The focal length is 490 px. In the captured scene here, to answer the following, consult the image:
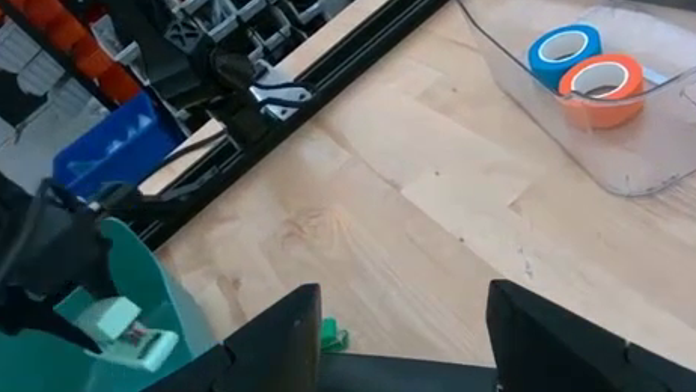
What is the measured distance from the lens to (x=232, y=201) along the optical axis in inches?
23.60

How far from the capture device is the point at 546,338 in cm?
7.8

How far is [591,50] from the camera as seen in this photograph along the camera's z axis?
429 millimetres

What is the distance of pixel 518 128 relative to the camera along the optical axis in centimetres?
45.1

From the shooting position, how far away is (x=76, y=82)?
243.4 centimetres

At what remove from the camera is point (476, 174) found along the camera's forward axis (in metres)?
0.440

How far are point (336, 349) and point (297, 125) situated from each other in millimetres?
325

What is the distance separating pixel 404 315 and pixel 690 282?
19.4cm

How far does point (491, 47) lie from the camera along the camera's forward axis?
491mm

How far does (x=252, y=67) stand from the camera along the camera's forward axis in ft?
1.928

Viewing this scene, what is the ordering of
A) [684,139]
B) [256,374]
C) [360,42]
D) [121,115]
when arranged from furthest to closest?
[121,115] → [360,42] → [684,139] → [256,374]

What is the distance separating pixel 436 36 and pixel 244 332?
1.948 feet

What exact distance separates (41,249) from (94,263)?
55 millimetres

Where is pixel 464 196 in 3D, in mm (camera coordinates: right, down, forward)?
(103, 1, 430)

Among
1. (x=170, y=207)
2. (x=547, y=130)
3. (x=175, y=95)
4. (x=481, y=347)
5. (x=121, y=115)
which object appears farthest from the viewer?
(x=121, y=115)

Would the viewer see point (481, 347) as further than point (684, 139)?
No

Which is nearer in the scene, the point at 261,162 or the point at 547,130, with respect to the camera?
the point at 547,130

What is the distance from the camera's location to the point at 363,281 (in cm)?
42.4

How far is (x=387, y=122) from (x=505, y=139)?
0.145 meters

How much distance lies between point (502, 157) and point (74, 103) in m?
2.628

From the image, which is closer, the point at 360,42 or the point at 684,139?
the point at 684,139

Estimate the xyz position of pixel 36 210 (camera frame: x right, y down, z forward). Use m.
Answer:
(-0.203, 0.009, 0.320)

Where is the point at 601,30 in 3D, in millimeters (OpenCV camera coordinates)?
(250, -163, 482)
